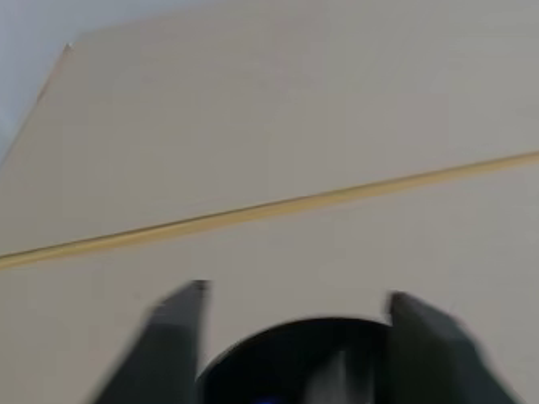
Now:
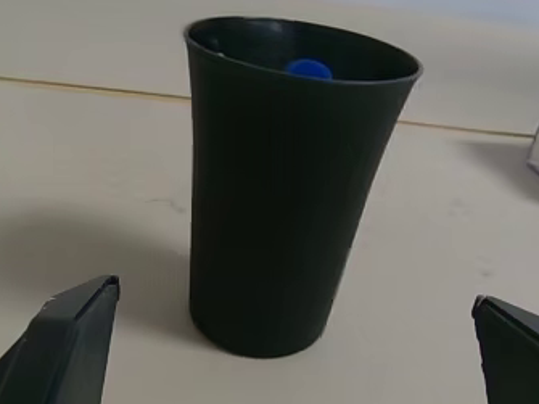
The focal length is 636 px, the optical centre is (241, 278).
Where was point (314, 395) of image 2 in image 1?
out of view
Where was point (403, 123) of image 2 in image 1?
[508, 162]
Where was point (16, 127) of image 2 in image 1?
[78, 329]
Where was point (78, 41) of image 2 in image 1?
[129, 153]
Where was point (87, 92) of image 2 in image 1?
[144, 239]
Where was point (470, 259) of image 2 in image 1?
out of view
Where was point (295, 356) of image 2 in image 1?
out of view
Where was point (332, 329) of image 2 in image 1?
out of view
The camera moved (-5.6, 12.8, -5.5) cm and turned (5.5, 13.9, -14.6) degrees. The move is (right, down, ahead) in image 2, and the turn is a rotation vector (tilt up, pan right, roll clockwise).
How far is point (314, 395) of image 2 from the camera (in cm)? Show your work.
Match in image 1: out of view, so can't triangulate
Estimated depth ≈ 24.5 cm
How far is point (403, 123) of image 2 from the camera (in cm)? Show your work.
Match in image 1: (508, 162)
Lens distortion: small
Without the rotation = (508, 162) rotated by (-5.5, -13.9, 14.6) degrees = (351, 276)
Disparity in y = 276 - 123 = 153 px
Pixels from centre = 276 - 278 = -2 px
Depth = (focal length * move down - pixels from centre * move ahead) / disparity = (636 * 12.8 - (-2) * (-5.5)) / 153 = (8140.8 - 11) / 153 = 8129.8 / 153 = 53.1 cm
